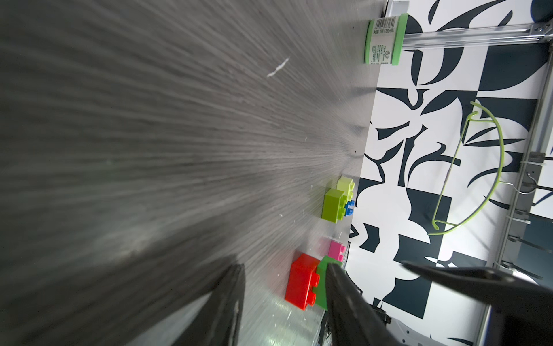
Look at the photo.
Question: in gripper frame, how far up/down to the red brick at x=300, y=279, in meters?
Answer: down: 0.069

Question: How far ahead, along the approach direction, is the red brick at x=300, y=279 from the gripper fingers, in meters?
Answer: 0.046

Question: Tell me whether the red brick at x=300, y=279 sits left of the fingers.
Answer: No

